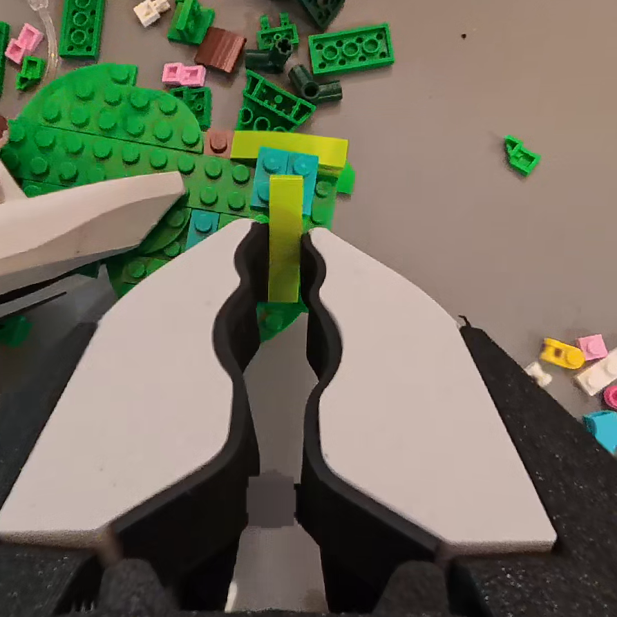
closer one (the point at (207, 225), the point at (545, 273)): The point at (207, 225).
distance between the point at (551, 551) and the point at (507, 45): 206 millimeters.
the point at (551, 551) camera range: 66 millimeters.
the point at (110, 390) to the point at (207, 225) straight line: 81 millimeters.
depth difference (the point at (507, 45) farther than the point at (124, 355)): 131 millimeters.
